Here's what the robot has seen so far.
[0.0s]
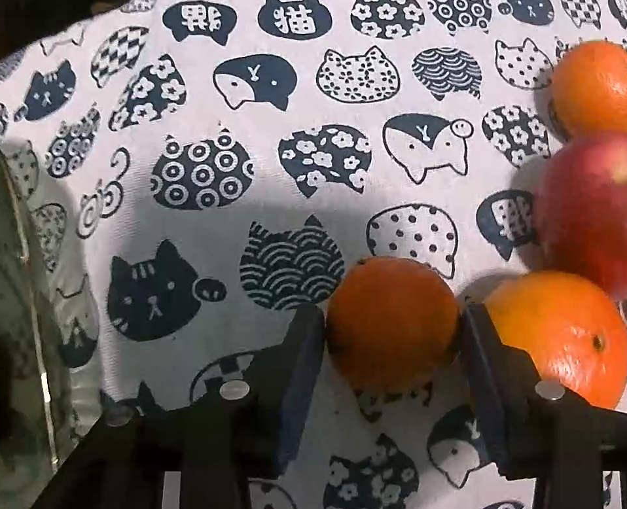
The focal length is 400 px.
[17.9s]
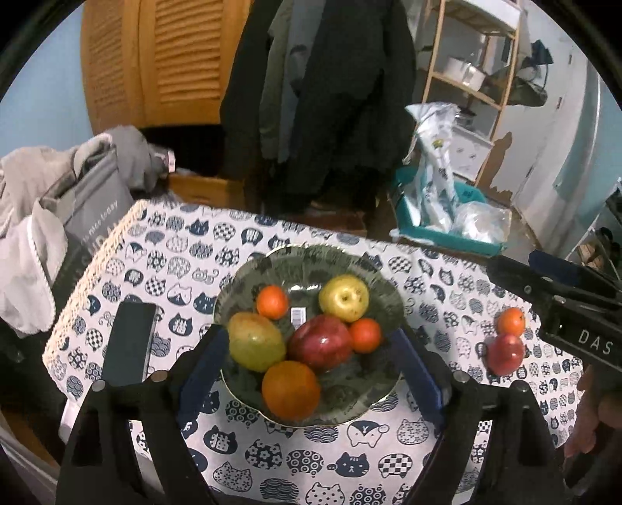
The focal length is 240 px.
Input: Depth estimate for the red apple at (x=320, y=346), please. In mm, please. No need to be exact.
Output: 242 millimetres
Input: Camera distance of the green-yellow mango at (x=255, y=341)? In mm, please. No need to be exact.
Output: 240 millimetres
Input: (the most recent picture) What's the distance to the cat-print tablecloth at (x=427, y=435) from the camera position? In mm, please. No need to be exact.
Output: 208 millimetres
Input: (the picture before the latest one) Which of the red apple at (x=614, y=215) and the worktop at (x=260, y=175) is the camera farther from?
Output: the worktop
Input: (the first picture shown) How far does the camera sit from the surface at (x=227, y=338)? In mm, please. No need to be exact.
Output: 138 millimetres
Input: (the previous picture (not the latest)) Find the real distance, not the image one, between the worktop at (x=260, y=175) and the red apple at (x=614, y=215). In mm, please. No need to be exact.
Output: 136 millimetres
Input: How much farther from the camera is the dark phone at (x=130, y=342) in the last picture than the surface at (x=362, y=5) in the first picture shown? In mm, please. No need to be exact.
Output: 65 millimetres
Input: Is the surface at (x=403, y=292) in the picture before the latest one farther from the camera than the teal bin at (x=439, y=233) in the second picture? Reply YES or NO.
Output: NO
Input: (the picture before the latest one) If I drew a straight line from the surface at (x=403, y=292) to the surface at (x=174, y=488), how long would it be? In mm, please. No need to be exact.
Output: 101 millimetres
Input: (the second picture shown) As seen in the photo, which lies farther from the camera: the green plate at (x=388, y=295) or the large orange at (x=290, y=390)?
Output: the green plate
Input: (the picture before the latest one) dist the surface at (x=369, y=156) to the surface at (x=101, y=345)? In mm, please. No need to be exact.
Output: 136 millimetres
